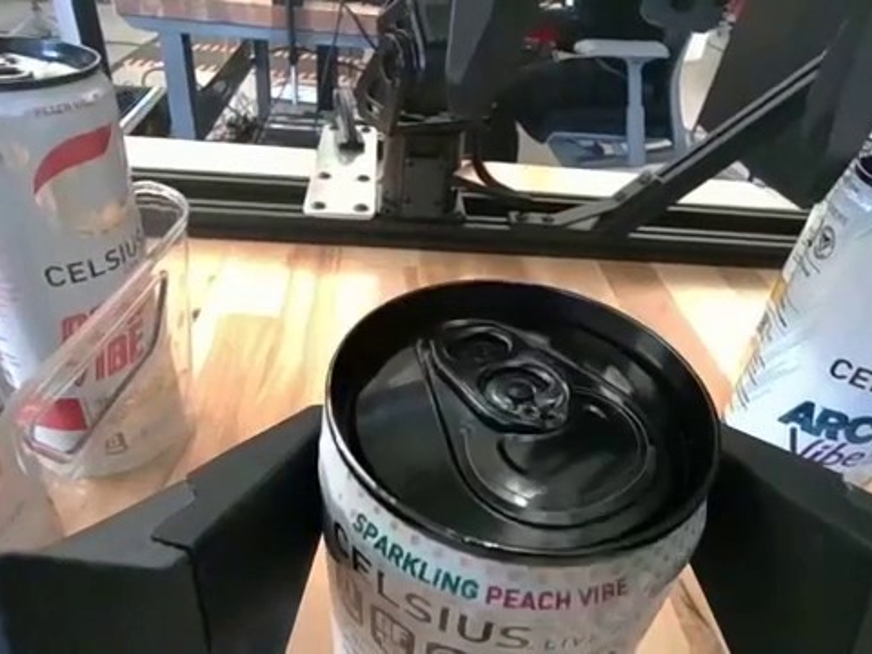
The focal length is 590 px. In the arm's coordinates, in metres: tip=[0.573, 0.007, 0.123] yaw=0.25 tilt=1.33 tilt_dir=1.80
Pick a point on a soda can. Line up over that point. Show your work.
Soda can: at (518, 400)
Spot straight below the gripper: (503, 435)
Gap right in the image ≈ -0.001 m
Gap up in the image ≈ -0.015 m (measured in the arm's xy plane; from this camera angle, the point appears above the landing spot)
Image right, in the arm's axes = (cos(yaw), sin(yaw)) = (cos(0.25), sin(0.25)) = (0.969, 0.247)
Image up, in the arm's axes = (-sin(yaw), cos(yaw)) = (-0.247, 0.969)
Move = gap right * image right + gap up * image up = -0.001 * (0.969, 0.247) + (-0.015) * (-0.247, 0.969) = (0.003, -0.015) m
Goal = tip + move = (0.573, 0.007) + (0.003, -0.015) = (0.576, -0.008) m
Length of the move = sqrt(0.003^2 + (-0.015)^2) = 0.015 m
Lined up to begin with (within 0.02 m)? 0.015 < 0.02, so yes
